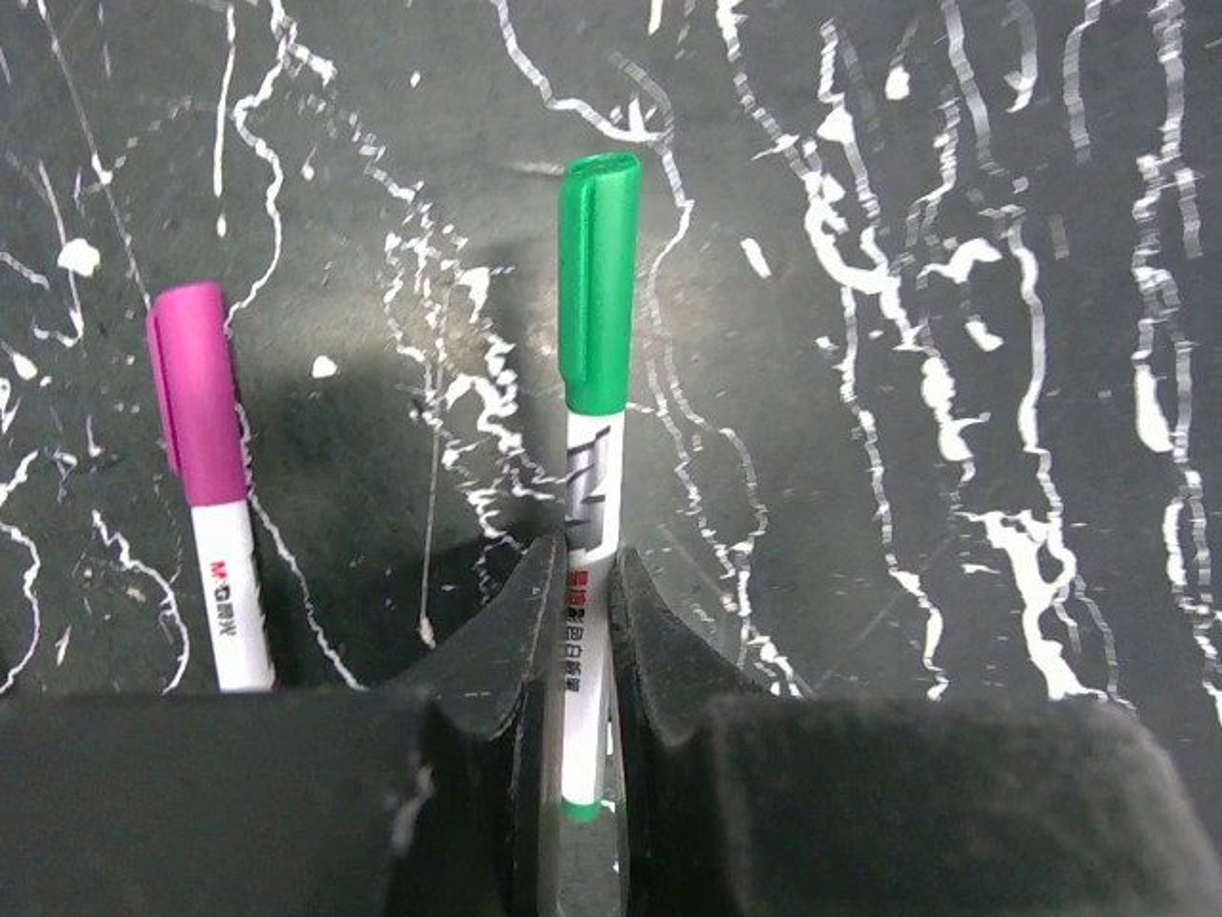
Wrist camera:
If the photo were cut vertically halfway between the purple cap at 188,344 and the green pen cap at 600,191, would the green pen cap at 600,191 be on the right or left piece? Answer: right
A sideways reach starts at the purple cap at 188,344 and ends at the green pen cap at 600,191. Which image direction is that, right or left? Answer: right
